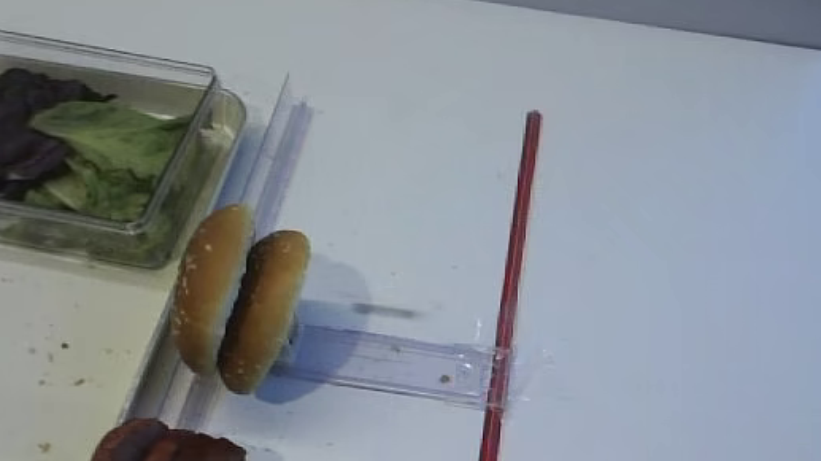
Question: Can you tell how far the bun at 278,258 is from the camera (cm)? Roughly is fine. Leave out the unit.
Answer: 40

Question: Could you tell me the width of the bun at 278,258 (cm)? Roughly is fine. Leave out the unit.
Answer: 3

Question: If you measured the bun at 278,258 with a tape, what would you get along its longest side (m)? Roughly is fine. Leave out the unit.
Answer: 0.09

